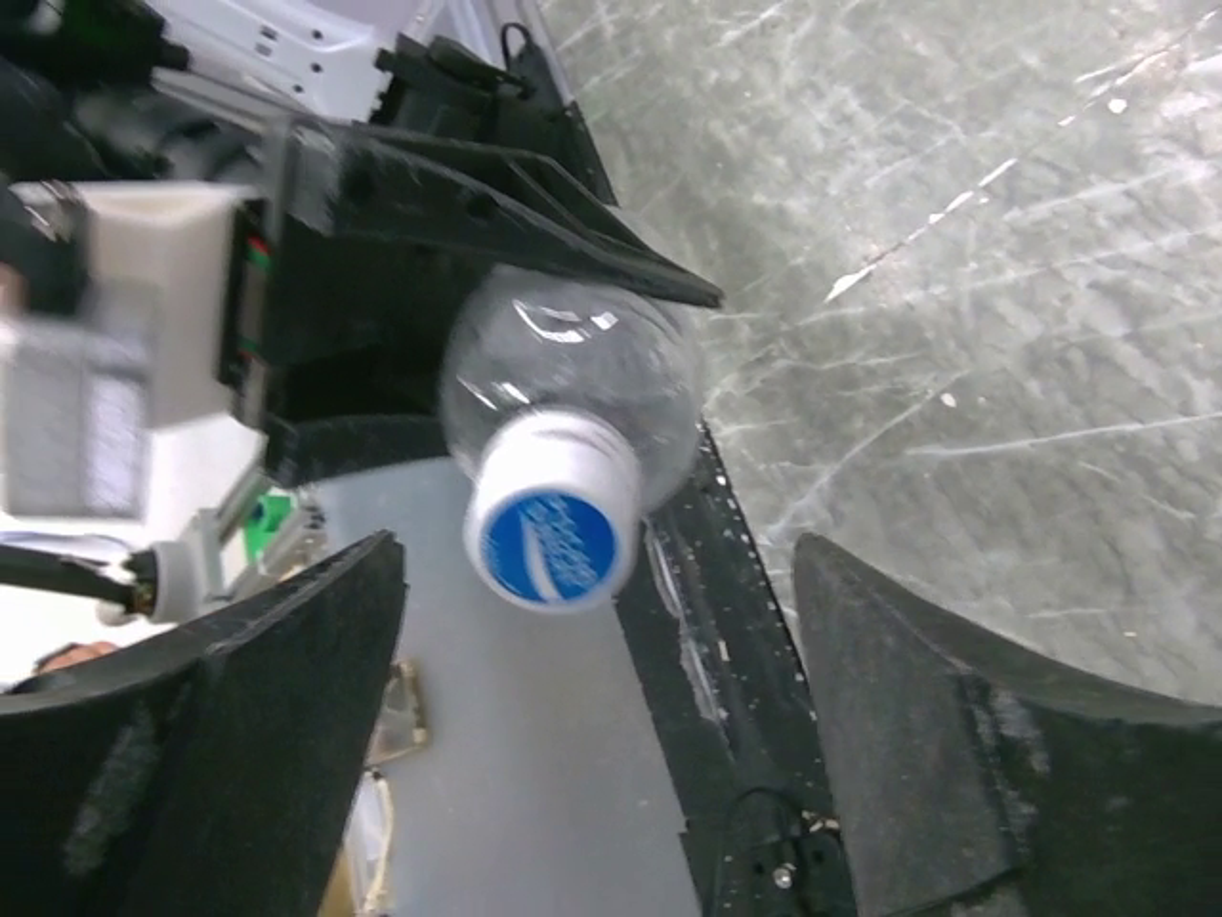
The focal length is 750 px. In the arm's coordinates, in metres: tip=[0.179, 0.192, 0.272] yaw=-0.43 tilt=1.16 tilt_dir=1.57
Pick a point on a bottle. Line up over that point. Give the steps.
Bottle: at (569, 381)
Spot straight below the gripper: (598, 547)
Gap right in the image ≈ -0.018 m
Gap up in the image ≈ 0.038 m
Image right, in the arm's axes = (cos(yaw), sin(yaw)) = (cos(-0.43), sin(-0.43)) = (0.909, -0.417)
Image up, in the arm's axes = (-sin(yaw), cos(yaw)) = (0.417, 0.909)
Move = gap right × image right + gap up × image up = -0.018 × (0.909, -0.417) + 0.038 × (0.417, 0.909) = (-0.001, 0.042) m
Goal = tip + move = (0.179, 0.192) + (-0.001, 0.042) = (0.178, 0.234) m
Length of the move = √((-0.001)² + 0.042²) = 0.042 m
Lined up before moving (within 0.02 m)? 0.042 ≥ 0.02, so no
